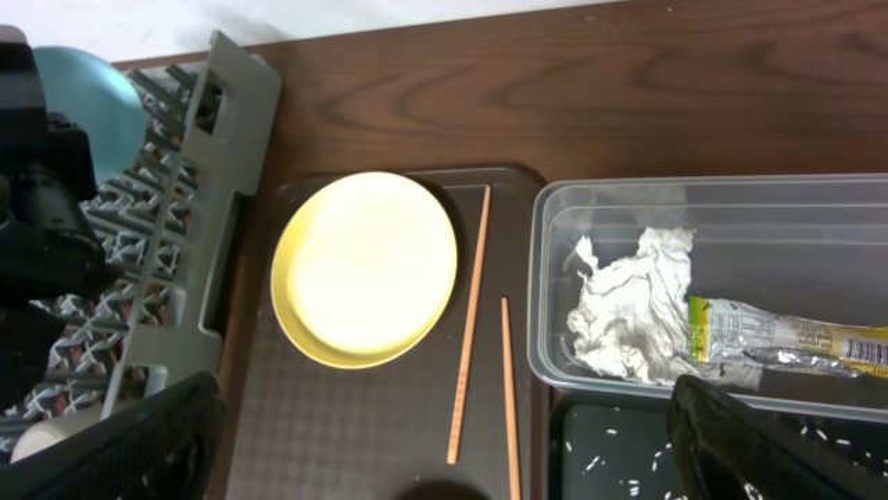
Distance from the jaw tips to the yellow plate located at [365, 254] along the approach axis? (in cm)
32.2 cm

Should the hand be moved left or right to match up with the yellow plate located at [365, 254]?
Left

